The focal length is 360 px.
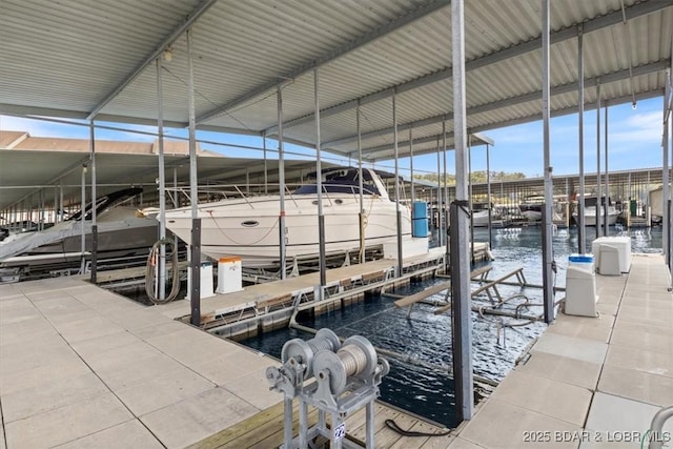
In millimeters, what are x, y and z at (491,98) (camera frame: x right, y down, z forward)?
(3624, -2948, 8414)

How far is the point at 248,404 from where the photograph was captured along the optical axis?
8.17 feet

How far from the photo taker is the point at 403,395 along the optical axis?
12.8 ft

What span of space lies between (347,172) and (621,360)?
330 inches

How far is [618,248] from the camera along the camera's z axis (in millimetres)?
6938

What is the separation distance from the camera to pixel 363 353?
179cm

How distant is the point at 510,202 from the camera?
165 ft

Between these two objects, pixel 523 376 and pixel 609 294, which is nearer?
pixel 523 376

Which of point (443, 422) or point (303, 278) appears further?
point (303, 278)

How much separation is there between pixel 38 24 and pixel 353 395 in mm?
5981

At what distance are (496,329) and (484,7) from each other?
4658 millimetres

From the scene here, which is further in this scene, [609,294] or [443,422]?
[609,294]

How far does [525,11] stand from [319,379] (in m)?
5.60

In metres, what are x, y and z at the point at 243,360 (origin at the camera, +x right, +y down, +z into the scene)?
(-0.84, 1.23, 3.27)

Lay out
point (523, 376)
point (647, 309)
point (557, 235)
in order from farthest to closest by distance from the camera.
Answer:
point (557, 235), point (647, 309), point (523, 376)

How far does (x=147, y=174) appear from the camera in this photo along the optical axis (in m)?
11.4

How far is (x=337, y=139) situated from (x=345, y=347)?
10604 millimetres

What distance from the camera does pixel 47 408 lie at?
8.16 feet

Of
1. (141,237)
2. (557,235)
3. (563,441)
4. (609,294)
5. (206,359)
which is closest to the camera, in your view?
(563,441)

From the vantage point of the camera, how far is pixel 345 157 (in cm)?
1402

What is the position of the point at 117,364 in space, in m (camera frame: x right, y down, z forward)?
(-1.97, 1.26, 3.24)

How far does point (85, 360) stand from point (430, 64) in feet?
21.9

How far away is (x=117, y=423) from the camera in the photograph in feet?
7.54
